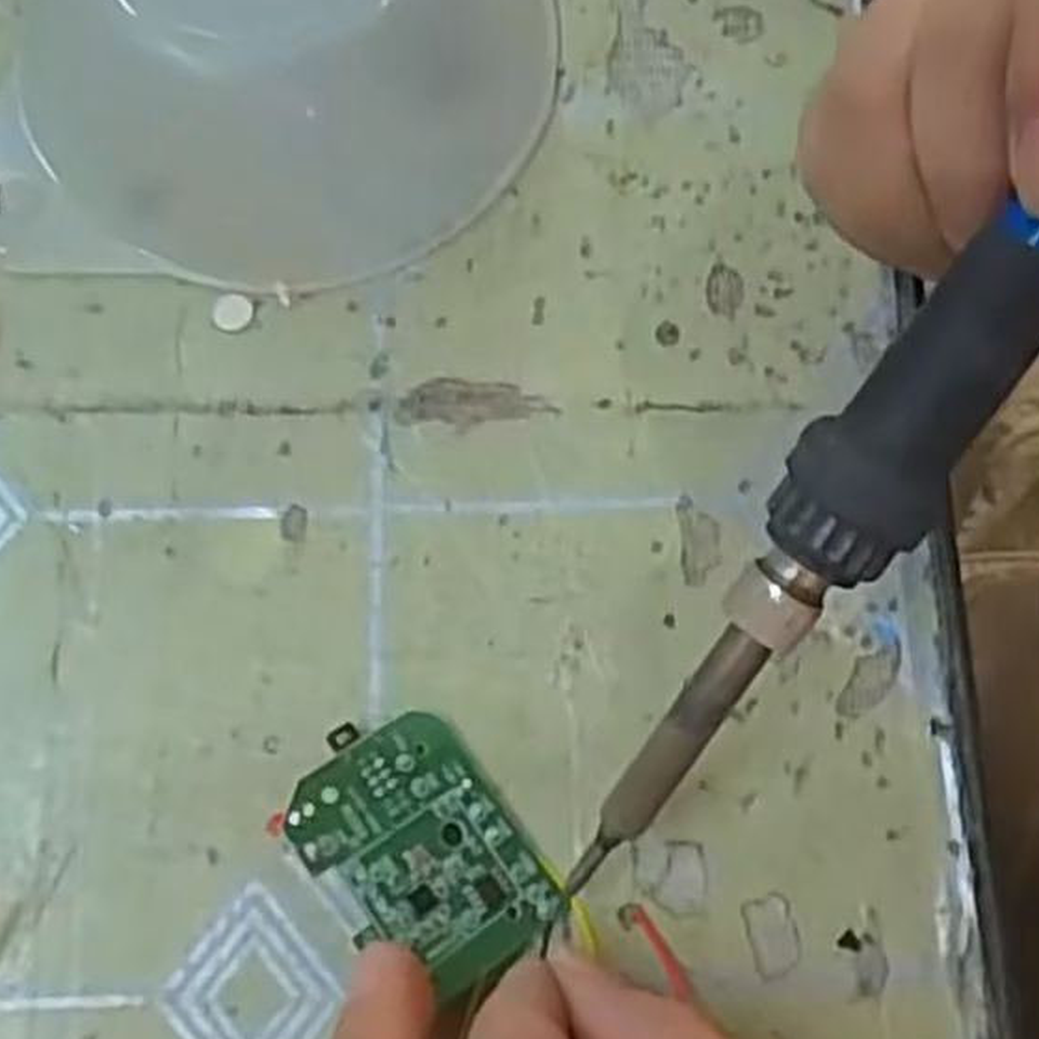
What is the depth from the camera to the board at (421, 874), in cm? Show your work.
Edge pixels: (334, 731), (503, 970)
True size across the line of sight ≈ 4.8 cm
Size in the image = √((503 - 334)² + (970 - 731)²) = 293 px
Focal length ≈ 1280 px
Distance = focal length × true size / size in the image = 1280 × 4.8 / 293 = 21.0 cm
